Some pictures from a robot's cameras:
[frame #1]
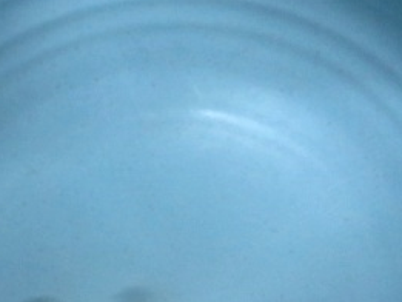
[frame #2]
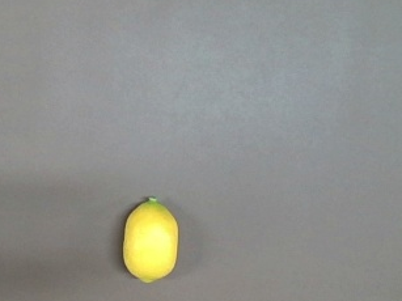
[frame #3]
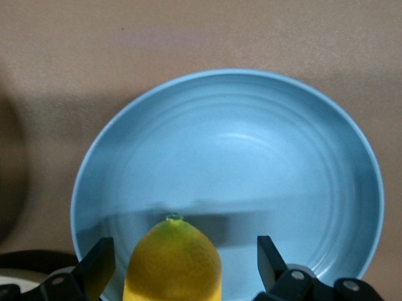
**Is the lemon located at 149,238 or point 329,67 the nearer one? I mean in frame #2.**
The lemon located at 149,238

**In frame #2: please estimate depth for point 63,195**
Around 56.2 centimeters

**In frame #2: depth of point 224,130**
Around 58.2 centimeters

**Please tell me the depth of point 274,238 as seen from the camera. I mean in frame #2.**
Around 59.6 centimeters

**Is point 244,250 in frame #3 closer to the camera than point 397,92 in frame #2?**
Yep

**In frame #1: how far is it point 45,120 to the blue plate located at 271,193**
Around 5.9 centimeters

